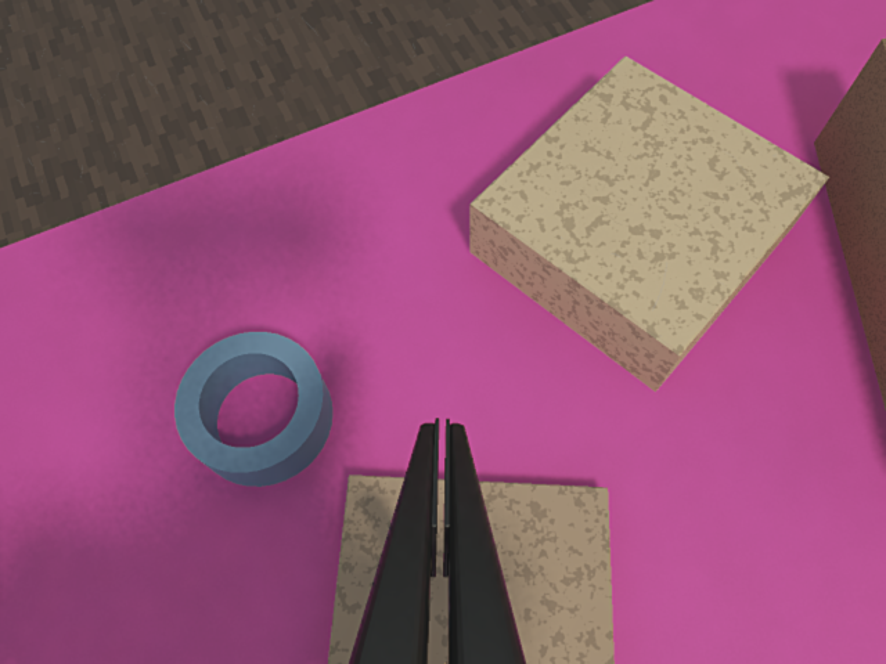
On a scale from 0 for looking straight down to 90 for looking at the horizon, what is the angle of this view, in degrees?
25 deg

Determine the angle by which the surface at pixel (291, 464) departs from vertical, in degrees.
1 deg

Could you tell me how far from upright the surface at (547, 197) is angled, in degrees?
90 deg

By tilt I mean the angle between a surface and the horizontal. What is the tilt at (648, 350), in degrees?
90 deg

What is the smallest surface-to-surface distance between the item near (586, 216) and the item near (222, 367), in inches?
2.8 in

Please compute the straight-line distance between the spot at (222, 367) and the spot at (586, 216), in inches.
5.1 in

